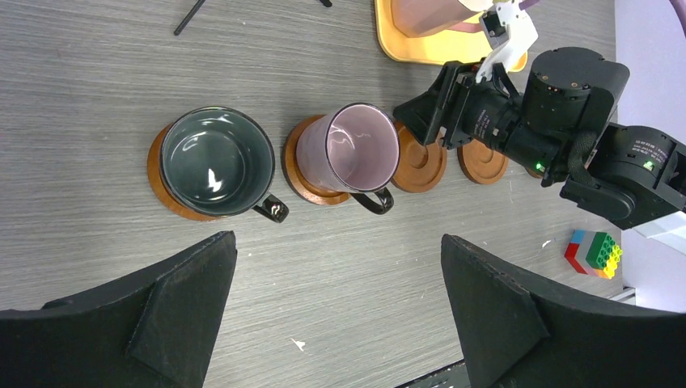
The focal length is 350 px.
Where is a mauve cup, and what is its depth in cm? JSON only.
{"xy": [349, 145], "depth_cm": 43.1}
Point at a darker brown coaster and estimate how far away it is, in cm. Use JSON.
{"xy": [318, 196], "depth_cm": 41.7}
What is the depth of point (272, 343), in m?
0.403
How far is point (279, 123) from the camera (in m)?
0.405
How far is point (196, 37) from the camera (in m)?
0.361
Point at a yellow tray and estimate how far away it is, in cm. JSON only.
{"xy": [449, 46], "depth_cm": 52.5}
